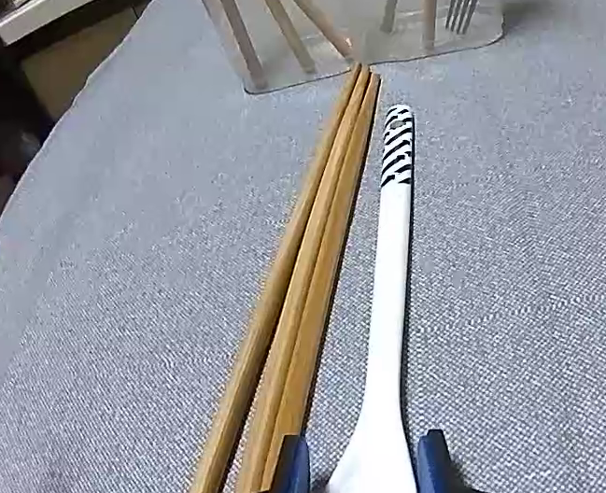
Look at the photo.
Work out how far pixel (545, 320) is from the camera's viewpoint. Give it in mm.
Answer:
139
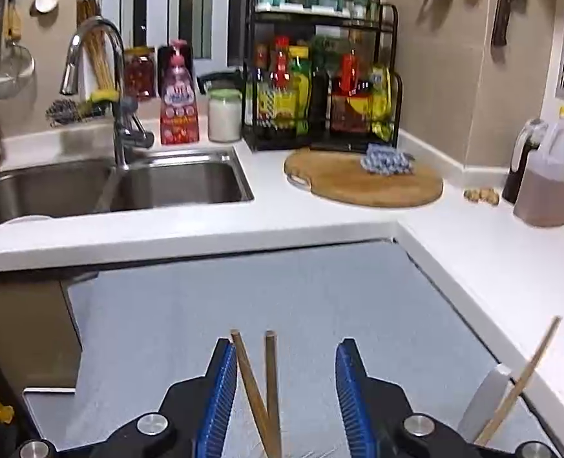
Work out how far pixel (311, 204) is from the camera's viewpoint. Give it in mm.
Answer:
722
